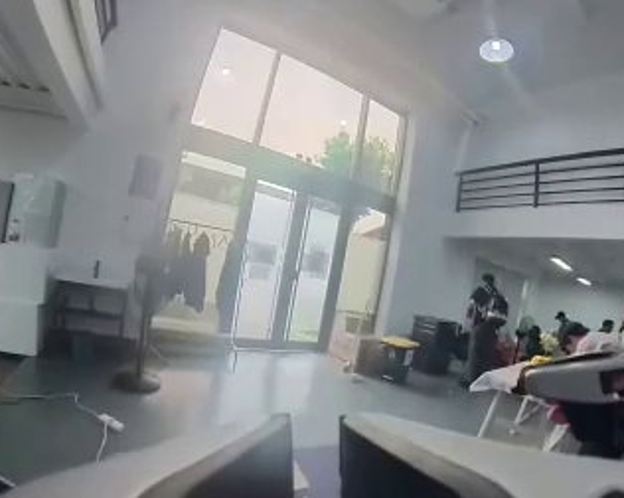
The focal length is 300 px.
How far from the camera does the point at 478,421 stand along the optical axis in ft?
8.900

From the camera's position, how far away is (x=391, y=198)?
523.7 cm

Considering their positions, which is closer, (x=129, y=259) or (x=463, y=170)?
(x=129, y=259)

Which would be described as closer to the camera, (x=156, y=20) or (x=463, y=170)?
(x=156, y=20)

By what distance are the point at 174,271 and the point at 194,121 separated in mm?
1893

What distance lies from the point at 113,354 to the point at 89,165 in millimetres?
2009

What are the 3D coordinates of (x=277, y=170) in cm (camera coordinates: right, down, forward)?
(-48.3, -109.9, 411.0)

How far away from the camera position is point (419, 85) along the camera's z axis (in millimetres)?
5041

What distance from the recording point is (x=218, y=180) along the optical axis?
3683 millimetres

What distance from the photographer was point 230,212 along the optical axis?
3781 millimetres

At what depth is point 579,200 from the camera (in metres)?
3.651

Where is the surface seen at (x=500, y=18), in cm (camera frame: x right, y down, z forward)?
(271.8, -343.0, 334.7)

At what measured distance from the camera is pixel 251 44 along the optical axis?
12.510 ft

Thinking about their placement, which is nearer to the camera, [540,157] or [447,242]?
[540,157]

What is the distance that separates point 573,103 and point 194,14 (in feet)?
19.501

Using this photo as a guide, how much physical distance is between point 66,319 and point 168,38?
3.386 m

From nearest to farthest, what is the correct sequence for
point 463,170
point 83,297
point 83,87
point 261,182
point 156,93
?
1. point 83,87
2. point 83,297
3. point 156,93
4. point 261,182
5. point 463,170

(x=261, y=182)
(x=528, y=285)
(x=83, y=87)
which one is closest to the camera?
(x=83, y=87)

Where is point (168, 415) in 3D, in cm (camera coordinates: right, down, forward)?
(-108.4, 123.9, 190.7)

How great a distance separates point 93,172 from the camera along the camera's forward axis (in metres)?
2.705

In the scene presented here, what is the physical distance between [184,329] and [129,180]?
1.867 m

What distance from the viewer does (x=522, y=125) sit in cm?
463.9

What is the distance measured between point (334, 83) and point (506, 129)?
3359 millimetres
